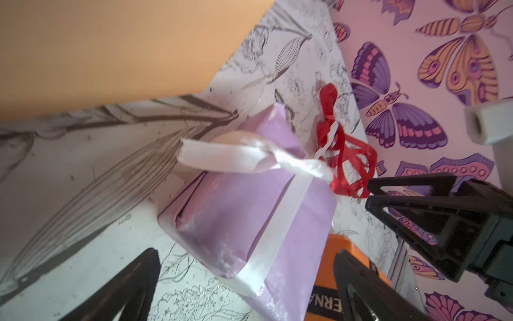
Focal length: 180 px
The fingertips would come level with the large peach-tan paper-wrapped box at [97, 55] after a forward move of 4.8 cm.
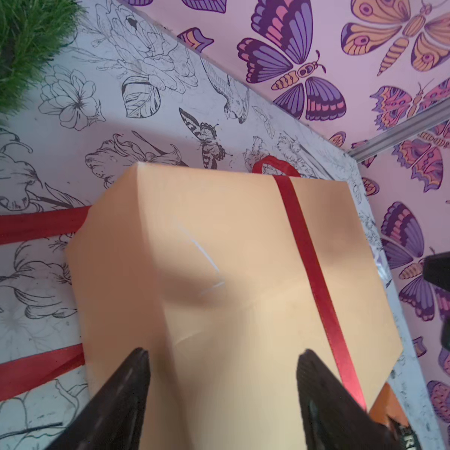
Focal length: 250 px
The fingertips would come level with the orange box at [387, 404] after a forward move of 10.4 cm.
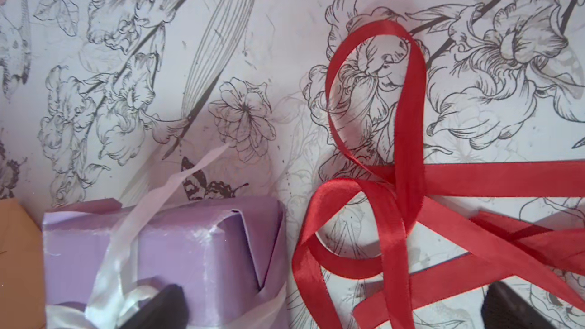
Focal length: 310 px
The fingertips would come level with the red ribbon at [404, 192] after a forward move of 9.5 cm.
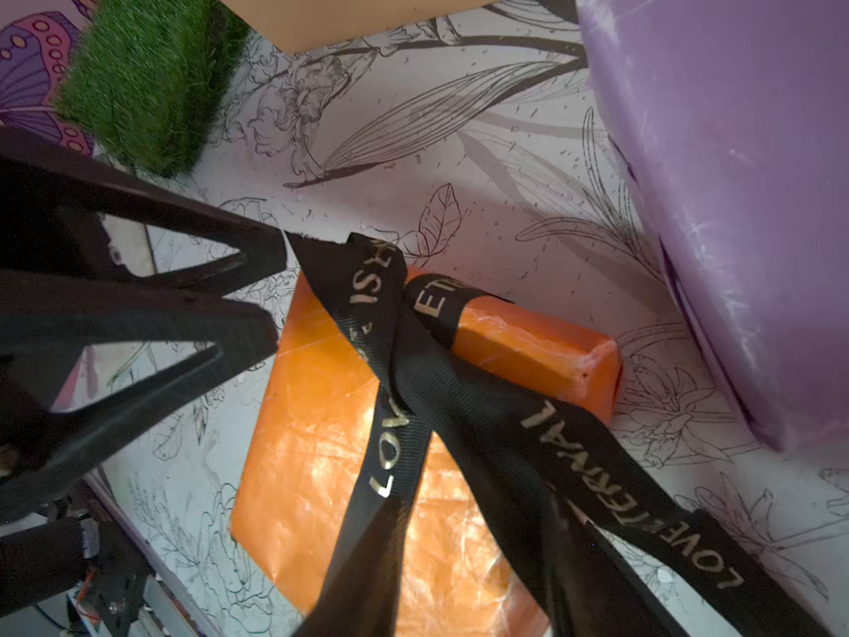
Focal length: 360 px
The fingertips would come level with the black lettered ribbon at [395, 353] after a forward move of 3.5 cm.
